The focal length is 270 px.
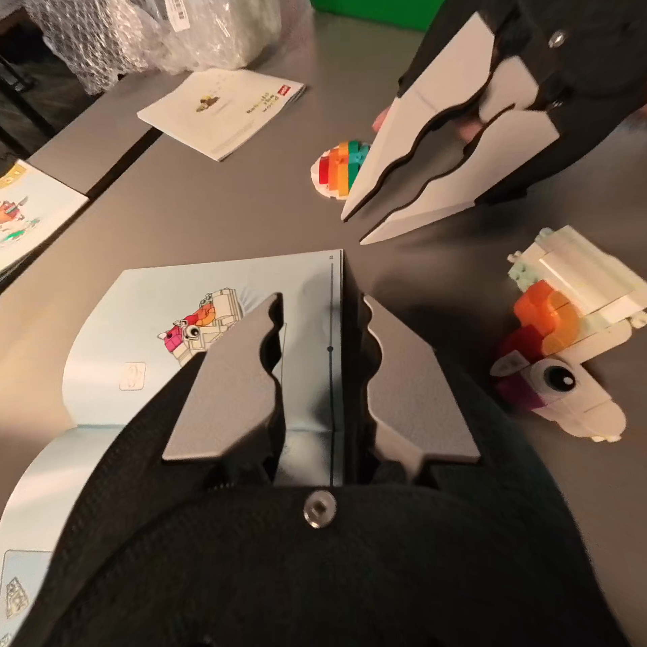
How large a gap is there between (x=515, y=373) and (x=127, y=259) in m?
0.287

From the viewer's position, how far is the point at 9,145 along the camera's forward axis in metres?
1.613

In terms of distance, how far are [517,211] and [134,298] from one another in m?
0.278

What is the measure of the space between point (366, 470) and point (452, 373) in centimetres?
7.8

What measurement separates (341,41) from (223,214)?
0.278m

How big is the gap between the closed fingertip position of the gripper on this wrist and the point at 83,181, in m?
0.332

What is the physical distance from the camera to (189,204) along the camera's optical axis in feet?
0.814

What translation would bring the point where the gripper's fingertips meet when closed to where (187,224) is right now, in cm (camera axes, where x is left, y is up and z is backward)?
(11.9, 7.1, -8.5)

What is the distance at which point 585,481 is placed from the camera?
0.387 feet

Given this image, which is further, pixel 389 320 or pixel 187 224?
pixel 187 224

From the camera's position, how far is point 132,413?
16.1cm

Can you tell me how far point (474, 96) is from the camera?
0.419ft

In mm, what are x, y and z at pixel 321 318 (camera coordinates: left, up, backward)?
(1, 3, -163)

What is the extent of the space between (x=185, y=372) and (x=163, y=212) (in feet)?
0.749

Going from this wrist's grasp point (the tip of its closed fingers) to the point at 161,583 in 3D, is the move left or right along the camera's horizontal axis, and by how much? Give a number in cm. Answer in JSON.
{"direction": "left", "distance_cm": 2.5}

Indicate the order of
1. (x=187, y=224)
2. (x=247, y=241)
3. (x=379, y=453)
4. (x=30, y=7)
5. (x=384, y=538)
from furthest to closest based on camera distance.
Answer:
1. (x=30, y=7)
2. (x=187, y=224)
3. (x=247, y=241)
4. (x=379, y=453)
5. (x=384, y=538)

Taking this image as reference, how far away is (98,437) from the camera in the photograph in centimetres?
15.7

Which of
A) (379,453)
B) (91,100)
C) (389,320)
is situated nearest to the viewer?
(379,453)

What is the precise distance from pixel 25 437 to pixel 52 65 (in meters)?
4.660

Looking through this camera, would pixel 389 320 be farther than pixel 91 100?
No

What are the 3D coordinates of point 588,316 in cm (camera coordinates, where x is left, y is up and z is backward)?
(-12.1, 0.3, -12.4)

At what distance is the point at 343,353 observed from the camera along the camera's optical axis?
163 millimetres

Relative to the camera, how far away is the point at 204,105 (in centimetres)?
31.6

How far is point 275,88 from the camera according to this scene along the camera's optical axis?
29.5 cm

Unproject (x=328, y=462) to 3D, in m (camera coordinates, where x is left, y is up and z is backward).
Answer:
(-0.003, -0.069, -0.134)

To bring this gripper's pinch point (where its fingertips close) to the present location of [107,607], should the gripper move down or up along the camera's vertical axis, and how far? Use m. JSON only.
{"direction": "down", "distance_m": 0.056}

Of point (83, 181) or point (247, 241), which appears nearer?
point (247, 241)
